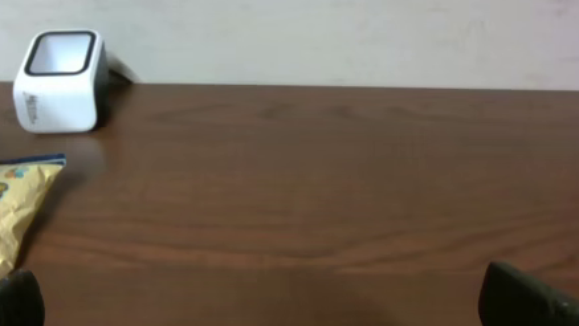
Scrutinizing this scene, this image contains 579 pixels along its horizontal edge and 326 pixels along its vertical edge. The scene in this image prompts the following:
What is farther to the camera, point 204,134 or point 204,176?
point 204,134

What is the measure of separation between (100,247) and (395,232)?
23.4cm

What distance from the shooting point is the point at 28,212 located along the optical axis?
31.6 centimetres

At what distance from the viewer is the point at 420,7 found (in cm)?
54.5

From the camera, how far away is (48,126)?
44.8 cm

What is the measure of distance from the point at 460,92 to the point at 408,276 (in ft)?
1.21

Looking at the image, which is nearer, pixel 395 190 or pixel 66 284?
pixel 66 284

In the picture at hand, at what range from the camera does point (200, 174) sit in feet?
1.35

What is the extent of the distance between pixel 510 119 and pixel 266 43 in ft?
1.03

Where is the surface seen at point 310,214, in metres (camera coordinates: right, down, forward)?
(0.017, 0.043, 0.370)

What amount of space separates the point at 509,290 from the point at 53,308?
0.28m

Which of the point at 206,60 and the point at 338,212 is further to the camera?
the point at 206,60

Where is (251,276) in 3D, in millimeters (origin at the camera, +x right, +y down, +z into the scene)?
(-28, 81, 309)

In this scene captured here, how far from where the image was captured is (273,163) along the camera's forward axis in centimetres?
43.3

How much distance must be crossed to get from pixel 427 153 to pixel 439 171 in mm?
34

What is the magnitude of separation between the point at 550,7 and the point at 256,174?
433 millimetres

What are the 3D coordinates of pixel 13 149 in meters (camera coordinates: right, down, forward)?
(-0.292, -0.015, 0.430)

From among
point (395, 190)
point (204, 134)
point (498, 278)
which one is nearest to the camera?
point (498, 278)

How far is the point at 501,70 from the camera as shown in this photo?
598mm

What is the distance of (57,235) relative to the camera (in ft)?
1.08

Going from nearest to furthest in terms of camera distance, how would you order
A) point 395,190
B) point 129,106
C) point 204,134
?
point 395,190 < point 204,134 < point 129,106

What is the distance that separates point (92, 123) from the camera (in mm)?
455

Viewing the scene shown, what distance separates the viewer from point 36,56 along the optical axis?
17.97 inches
